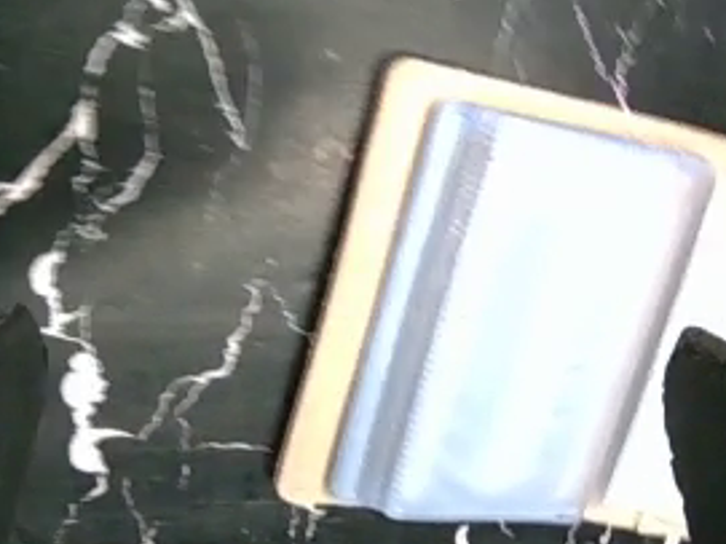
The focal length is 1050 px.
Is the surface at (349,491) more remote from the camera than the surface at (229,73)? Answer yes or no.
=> Yes
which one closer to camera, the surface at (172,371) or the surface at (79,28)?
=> The surface at (79,28)
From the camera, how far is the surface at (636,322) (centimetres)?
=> 25 centimetres
